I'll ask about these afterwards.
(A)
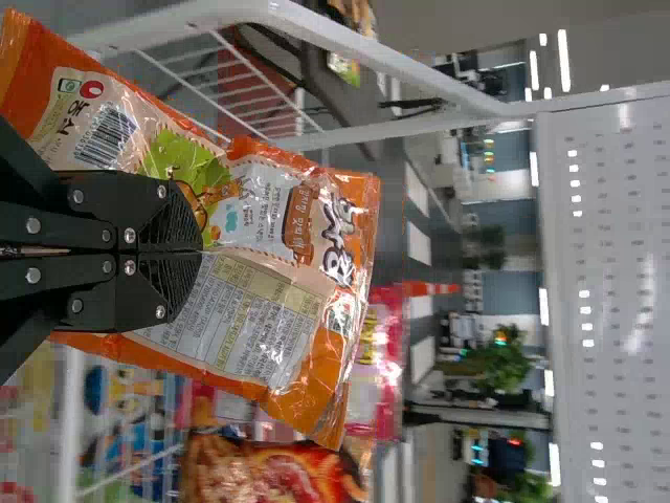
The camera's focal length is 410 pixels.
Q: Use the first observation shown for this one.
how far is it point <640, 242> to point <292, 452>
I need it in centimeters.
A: 40.4
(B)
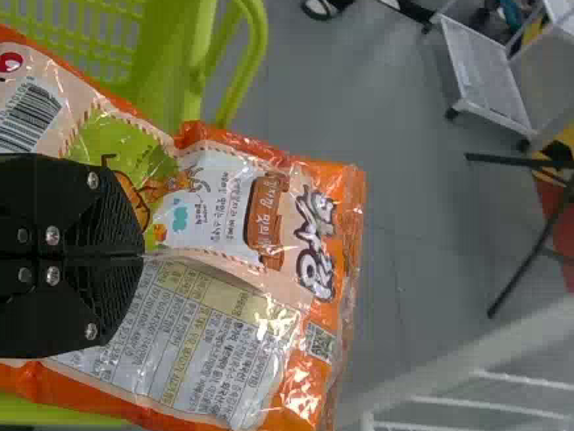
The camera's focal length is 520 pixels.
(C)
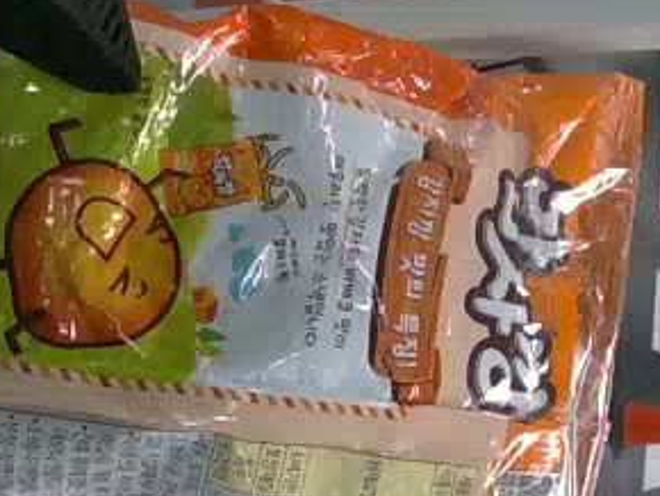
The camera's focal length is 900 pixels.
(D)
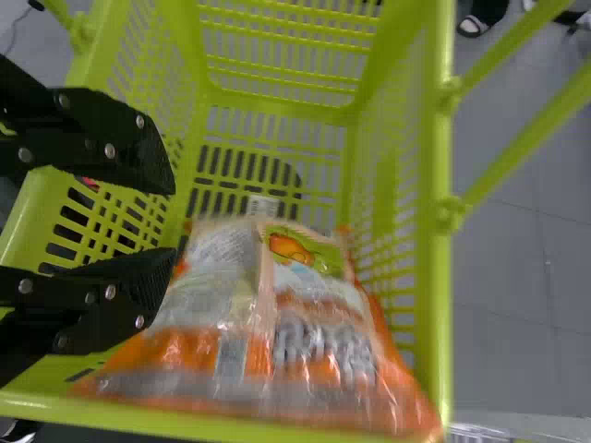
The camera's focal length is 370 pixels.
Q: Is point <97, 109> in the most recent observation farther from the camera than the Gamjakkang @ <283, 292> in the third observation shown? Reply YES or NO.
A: NO
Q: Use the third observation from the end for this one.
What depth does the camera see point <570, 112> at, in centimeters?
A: 191.3
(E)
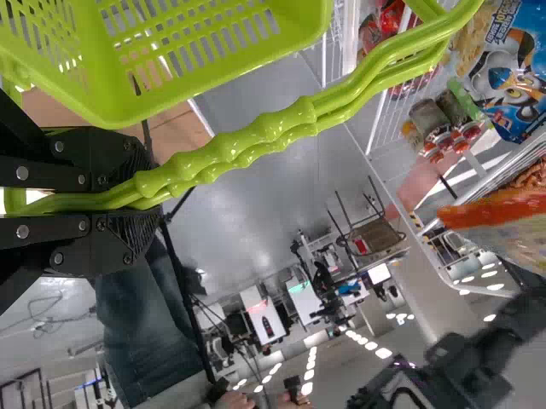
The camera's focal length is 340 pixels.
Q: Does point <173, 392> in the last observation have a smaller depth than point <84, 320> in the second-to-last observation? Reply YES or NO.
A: NO
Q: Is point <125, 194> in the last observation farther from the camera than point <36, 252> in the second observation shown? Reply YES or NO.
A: YES
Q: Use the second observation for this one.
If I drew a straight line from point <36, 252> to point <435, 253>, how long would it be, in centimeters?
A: 154.8
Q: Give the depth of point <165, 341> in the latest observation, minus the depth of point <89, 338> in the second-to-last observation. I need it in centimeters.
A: 95.5
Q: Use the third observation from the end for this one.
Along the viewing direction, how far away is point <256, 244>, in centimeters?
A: 19.4
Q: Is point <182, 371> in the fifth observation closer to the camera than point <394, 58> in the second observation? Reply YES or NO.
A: YES
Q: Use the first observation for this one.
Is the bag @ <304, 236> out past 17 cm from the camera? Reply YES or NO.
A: YES
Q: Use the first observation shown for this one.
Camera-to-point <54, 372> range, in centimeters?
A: 48.5
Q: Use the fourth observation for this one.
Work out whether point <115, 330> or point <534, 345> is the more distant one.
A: point <534, 345>
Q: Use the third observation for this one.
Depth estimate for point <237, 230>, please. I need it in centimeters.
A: 19.4
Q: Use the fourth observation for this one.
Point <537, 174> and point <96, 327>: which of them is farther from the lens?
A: point <537, 174>
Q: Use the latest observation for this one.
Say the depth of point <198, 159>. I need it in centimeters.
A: 14.8
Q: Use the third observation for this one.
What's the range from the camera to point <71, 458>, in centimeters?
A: 19.0
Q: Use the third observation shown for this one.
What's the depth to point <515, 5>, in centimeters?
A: 22.9
